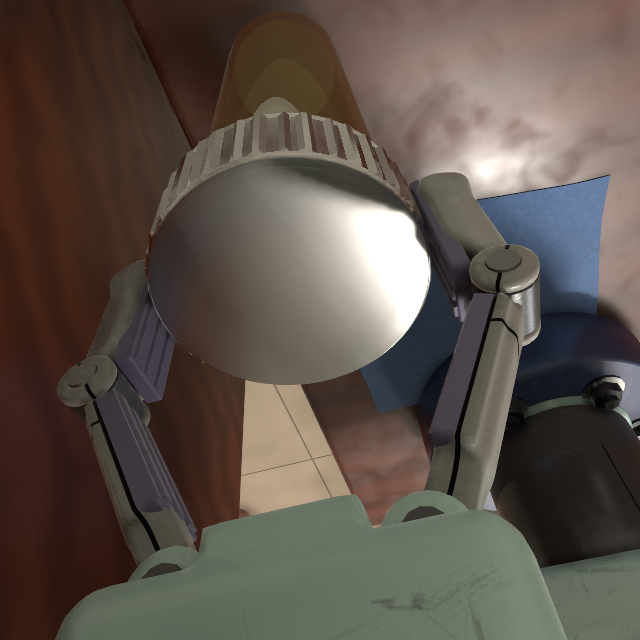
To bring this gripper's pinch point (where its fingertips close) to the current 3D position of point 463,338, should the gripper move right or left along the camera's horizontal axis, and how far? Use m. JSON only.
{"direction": "right", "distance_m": 0.030}

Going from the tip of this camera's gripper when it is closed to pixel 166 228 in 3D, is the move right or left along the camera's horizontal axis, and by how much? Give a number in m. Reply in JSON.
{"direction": "left", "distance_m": 0.024}

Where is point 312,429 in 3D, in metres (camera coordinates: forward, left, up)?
(1.568, 0.022, -0.317)

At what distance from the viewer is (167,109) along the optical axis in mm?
439

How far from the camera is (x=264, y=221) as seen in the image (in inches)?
4.34

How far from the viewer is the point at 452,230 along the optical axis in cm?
10.8

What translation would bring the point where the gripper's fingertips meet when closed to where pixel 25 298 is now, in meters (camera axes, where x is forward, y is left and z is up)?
(0.075, 0.104, -0.004)

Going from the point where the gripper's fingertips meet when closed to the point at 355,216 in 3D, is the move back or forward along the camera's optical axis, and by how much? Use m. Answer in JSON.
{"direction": "back", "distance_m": 0.018}

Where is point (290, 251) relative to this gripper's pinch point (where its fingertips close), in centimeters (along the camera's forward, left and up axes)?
(-1.4, -0.1, 0.2)

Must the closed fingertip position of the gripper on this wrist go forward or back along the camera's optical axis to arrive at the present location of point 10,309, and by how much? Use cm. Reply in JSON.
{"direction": "forward", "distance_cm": 6.6}

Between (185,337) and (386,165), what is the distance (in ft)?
0.20

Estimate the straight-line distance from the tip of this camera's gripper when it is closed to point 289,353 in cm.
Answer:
2.1

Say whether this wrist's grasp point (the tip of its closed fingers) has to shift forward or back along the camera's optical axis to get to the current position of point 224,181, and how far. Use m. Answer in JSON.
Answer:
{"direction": "back", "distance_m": 0.025}

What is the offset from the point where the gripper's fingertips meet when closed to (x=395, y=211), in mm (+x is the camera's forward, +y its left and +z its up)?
(-18, -22, 10)

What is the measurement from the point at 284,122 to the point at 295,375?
62 millimetres

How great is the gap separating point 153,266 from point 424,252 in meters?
0.06

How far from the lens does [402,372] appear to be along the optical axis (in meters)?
0.38

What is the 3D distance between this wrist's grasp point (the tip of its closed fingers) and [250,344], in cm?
2.1

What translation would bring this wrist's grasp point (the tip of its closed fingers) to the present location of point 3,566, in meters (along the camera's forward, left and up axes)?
(0.033, 0.088, -0.086)

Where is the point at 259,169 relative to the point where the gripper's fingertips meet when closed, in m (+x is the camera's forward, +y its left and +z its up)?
(-0.026, 0.005, 0.016)
